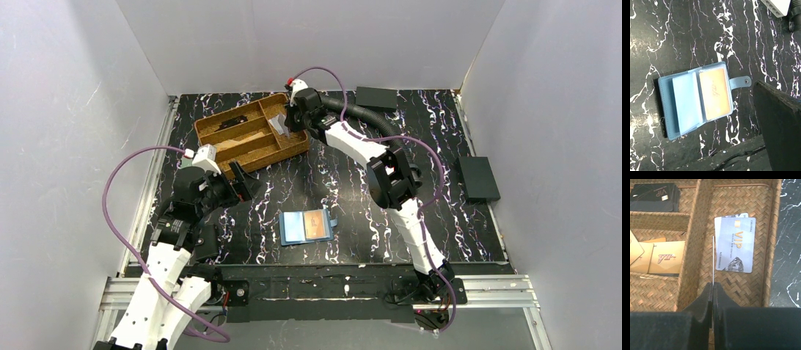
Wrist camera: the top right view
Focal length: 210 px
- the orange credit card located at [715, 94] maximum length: 3.5 inches
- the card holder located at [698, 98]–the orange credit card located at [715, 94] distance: 1.4 inches
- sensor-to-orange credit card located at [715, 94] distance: 15.3 inches
